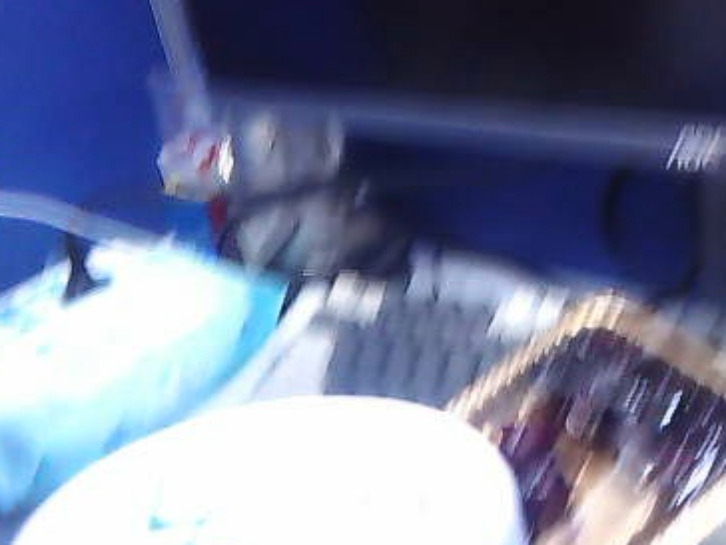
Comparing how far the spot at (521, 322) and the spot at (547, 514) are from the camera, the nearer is the spot at (547, 514).
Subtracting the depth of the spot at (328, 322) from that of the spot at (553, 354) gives -12.4 centimetres.
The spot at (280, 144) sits 64.2 centimetres from the camera.
